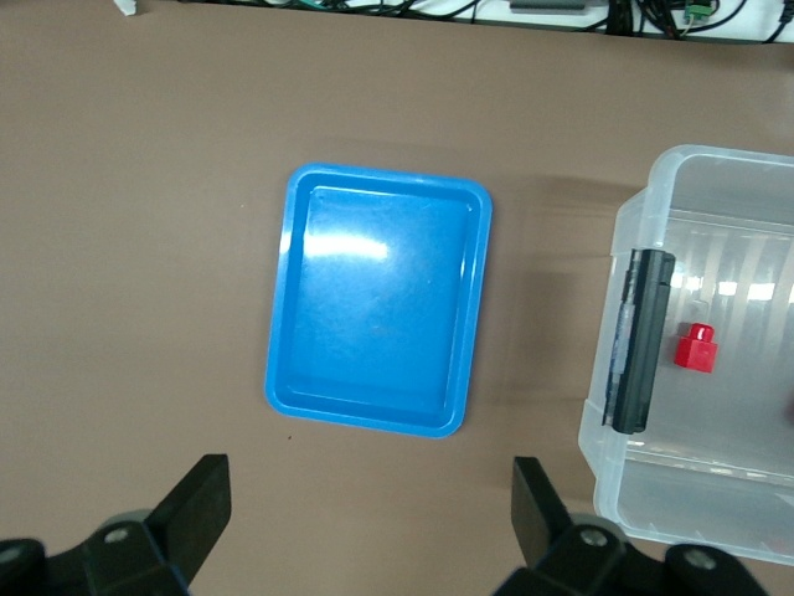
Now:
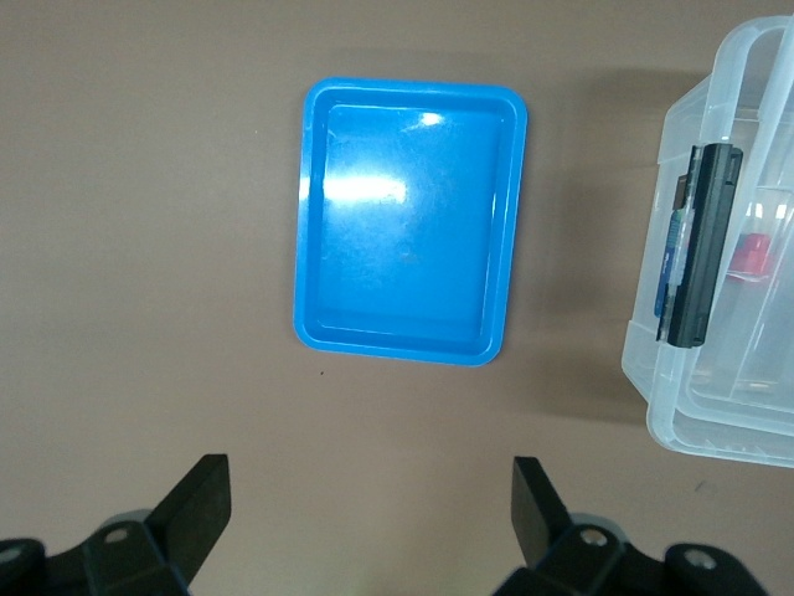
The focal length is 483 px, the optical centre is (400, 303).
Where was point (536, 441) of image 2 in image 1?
[492, 515]
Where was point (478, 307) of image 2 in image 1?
[442, 380]
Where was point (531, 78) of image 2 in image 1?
[497, 173]
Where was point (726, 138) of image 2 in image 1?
[660, 244]
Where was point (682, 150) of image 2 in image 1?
[629, 248]
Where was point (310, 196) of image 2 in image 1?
[289, 268]
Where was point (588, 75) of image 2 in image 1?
[548, 173]
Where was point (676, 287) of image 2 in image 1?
[619, 375]
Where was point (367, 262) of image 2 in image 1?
[339, 332]
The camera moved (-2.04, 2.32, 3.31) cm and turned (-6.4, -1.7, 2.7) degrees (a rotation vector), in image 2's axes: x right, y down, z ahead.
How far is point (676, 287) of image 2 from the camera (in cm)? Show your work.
In image 1: (619, 375)
Lens distortion: small
Corrected for the turn = (619, 375) rotated by (6.4, 1.7, -2.7) degrees = (636, 310)
Parallax in x = 636 - 676 = -40 px
Pixels from centre = 636 - 400 = 236 px
Depth = (focal length * move right - pixels from centre * move ahead) / parallax = (483 * (-2.04) - 236 * 3.31) / (-40) = (-985.32 - 781.16) / (-40) = -1766.48 / (-40) = 44.2 cm
